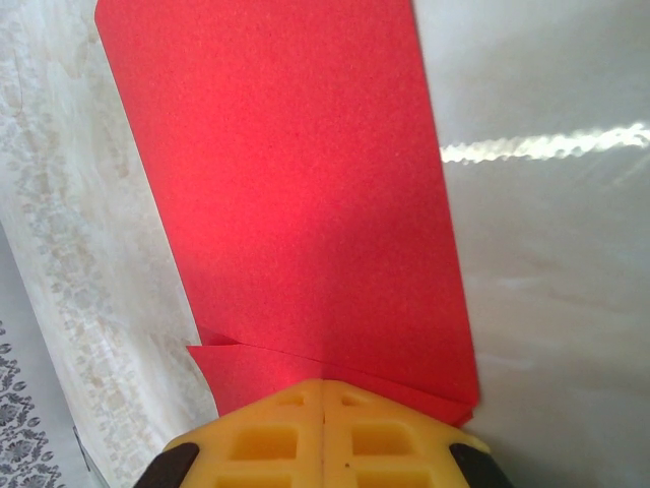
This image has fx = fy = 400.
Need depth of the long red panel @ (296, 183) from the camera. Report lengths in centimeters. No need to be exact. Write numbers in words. eight centimetres
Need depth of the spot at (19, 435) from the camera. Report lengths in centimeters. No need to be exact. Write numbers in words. fifty-three centimetres
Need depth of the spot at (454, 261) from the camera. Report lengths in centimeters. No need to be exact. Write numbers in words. six centimetres
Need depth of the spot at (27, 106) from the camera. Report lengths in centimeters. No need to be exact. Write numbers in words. twenty-two centimetres
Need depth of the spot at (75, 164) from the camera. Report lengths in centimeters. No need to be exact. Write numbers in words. eighteen centimetres
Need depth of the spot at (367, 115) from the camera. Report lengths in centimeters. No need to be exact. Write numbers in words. six centimetres
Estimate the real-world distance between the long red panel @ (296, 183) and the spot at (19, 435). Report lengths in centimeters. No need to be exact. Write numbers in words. sixty-six centimetres
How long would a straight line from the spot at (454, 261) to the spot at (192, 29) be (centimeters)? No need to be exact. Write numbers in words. eight centimetres
